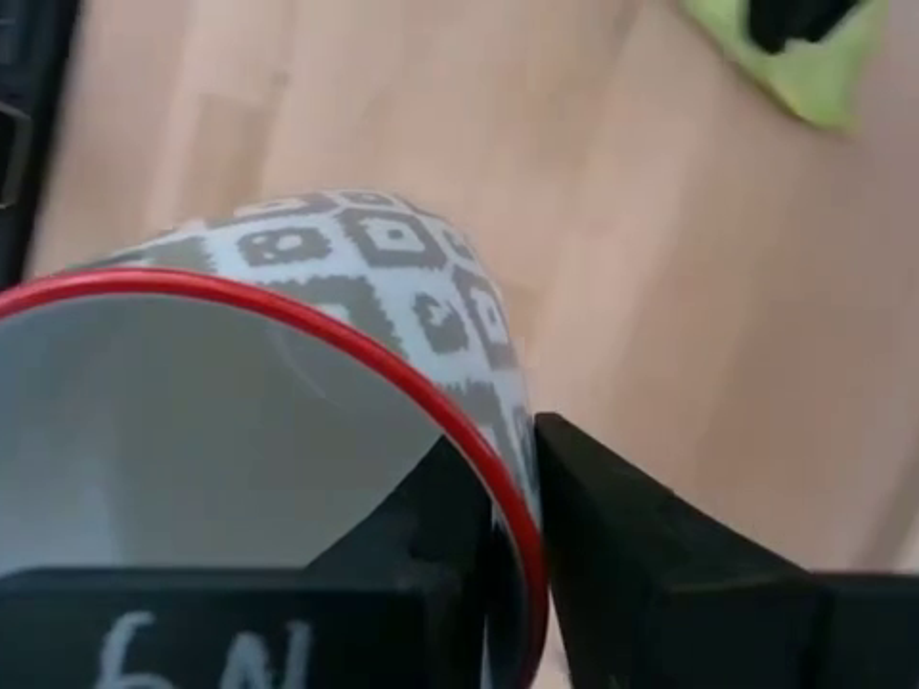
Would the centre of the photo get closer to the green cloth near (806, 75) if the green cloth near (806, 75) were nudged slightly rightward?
no
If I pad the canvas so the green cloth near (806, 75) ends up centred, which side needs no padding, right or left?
left
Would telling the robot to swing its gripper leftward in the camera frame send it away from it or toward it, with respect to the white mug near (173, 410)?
toward it
